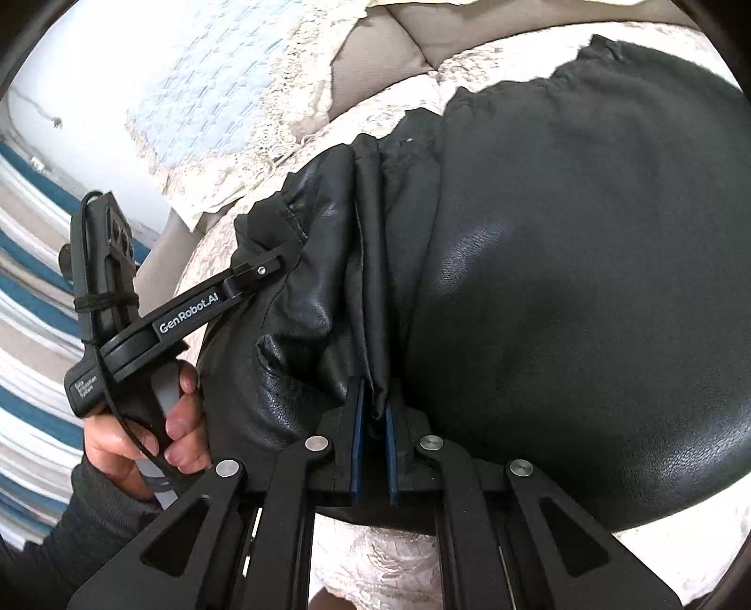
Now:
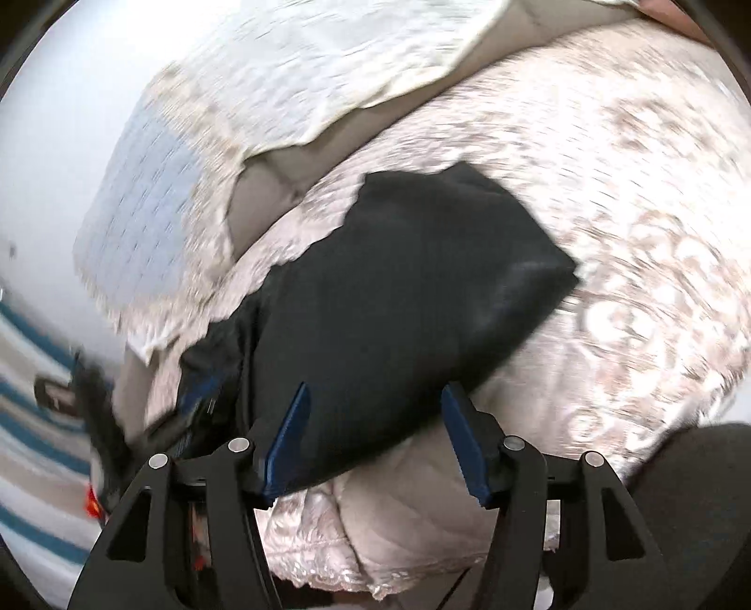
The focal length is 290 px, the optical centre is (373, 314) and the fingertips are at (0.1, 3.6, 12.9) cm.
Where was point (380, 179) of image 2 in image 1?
[621, 46]
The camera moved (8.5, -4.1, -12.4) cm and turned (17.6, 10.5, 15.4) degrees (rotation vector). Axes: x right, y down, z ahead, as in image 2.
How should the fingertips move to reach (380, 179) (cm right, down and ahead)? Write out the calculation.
In image 1: (621, 46)
Lens distortion: too large to triangulate
Estimated depth ≈ 26.7 cm
Right of the camera ≈ 0.7 cm
Down from the camera ≈ -13.5 cm
From the fingertips = (right, down, depth) − fingertips = (0.7, -13.5, 26.7) − (0.1, 3.6, 12.9) = (0.6, -17.1, 13.8) cm
Between the fingers? no
